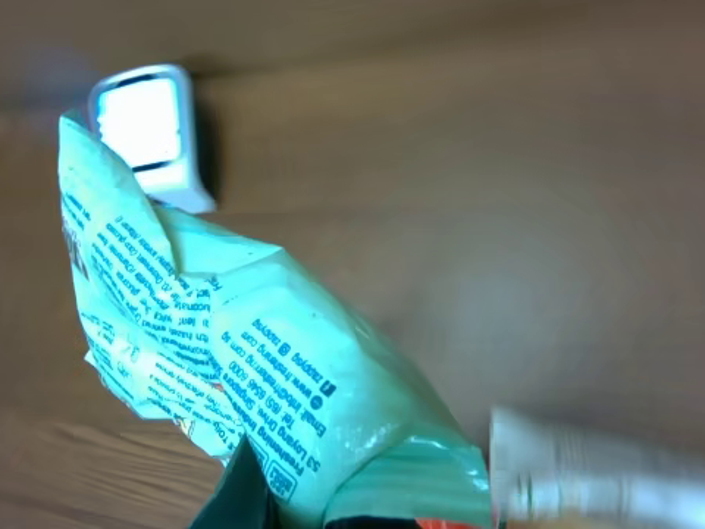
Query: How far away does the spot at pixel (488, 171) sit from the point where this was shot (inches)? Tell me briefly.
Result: 15.8 in or so.
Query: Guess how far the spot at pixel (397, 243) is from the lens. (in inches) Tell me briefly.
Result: Its depth is about 16.0 in.
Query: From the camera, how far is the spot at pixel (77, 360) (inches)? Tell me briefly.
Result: 18.0 in or so.
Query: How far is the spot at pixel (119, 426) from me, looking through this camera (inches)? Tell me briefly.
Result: Roughly 16.8 in from the viewpoint.
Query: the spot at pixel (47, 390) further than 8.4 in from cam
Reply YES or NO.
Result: YES
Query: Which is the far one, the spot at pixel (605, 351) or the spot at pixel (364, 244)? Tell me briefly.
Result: The spot at pixel (364, 244) is further away.
